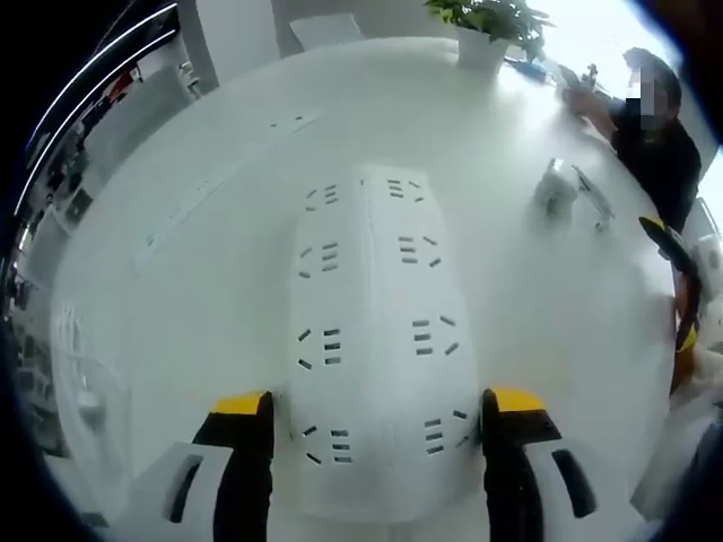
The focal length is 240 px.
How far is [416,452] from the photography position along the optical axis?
0.080m

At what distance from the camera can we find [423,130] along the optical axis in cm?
21.3

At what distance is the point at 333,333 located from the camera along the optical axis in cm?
9.7

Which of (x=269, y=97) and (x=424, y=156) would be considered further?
(x=269, y=97)

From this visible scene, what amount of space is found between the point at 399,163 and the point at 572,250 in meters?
0.175

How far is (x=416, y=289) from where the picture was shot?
0.347 ft

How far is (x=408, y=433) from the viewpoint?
3.28 inches

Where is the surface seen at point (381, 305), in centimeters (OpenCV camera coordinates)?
(0.4, 1.0, 9.9)

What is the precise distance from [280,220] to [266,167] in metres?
0.072

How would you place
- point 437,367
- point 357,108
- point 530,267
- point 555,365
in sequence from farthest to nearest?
1. point 357,108
2. point 530,267
3. point 555,365
4. point 437,367

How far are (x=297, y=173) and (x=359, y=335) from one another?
15.5cm

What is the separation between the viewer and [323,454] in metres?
0.082

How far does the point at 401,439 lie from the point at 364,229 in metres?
0.095

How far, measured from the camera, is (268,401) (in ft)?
0.309

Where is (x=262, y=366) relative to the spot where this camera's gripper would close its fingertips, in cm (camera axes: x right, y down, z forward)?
(-6.1, -0.1, 0.0)

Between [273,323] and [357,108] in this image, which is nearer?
[273,323]

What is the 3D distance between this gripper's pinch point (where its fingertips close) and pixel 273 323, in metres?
0.062

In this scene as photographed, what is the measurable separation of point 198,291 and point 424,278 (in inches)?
6.13

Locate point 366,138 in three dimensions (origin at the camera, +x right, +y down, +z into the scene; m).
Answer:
(-0.004, -0.139, 0.203)

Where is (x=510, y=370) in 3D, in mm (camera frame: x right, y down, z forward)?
(86, 55, 123)

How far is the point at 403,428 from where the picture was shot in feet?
0.276

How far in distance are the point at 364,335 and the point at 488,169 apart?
19.7 cm

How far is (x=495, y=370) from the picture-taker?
0.405ft

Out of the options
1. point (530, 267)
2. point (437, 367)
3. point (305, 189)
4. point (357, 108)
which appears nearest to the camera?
point (437, 367)

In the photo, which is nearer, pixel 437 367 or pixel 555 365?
pixel 437 367

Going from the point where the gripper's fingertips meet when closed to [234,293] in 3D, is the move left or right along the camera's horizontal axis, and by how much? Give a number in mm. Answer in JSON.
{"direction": "left", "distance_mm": 89}

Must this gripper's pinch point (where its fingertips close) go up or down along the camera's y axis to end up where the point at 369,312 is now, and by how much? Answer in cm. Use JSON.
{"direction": "up", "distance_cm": 3.8}
